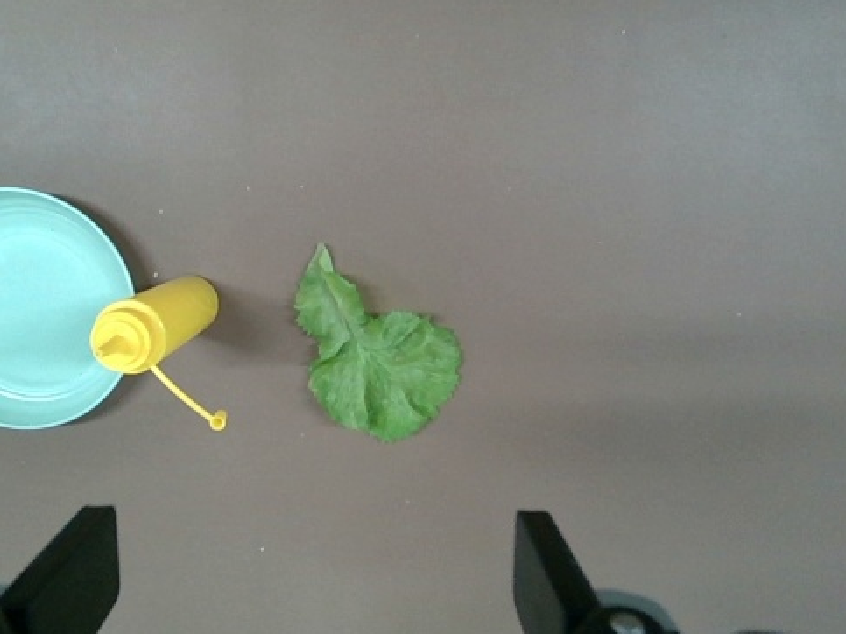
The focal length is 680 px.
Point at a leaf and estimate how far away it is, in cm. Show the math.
Position in the image: (384, 373)
Edge pixels: (298, 313), (438, 405)
Apparent span = √((438 − 298)² + (405 − 313)²) = 168 px
Physical span ≈ 13.9 cm
Depth = focal length × physical span / apparent span = 680 × 13.9 / 168 = 56.3 cm
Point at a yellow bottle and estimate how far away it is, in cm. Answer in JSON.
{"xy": [139, 330], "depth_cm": 41.3}
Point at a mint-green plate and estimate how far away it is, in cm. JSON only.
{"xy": [6, 281], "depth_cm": 55.9}
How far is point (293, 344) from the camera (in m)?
0.565
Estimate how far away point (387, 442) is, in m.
0.573
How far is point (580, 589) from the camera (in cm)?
11.6
